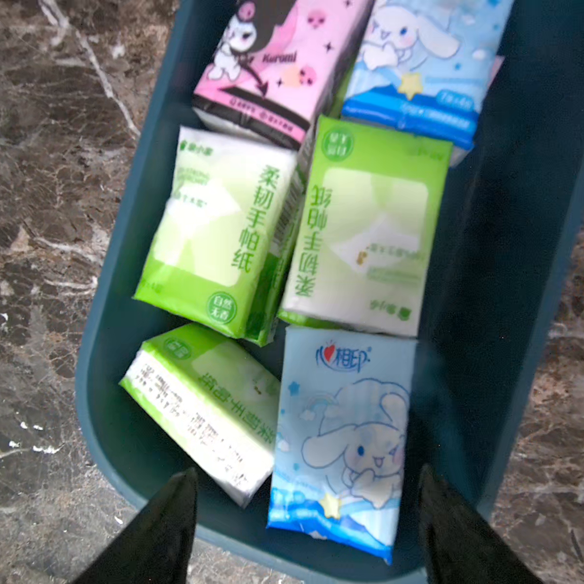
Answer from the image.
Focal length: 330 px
### Does the blue cartoon pack @ column 345, row 372 appear on the left or right relative to the tool tip?
Right.

### What move do the gripper fingers need, in their own frame, to reach the pink cartoon pack @ column 286, row 47?
Left by 8 mm / up by 113 mm / forward by 96 mm.

### does the green pack @ column 206, row 390 fall within 100 mm of gripper tips
Yes.

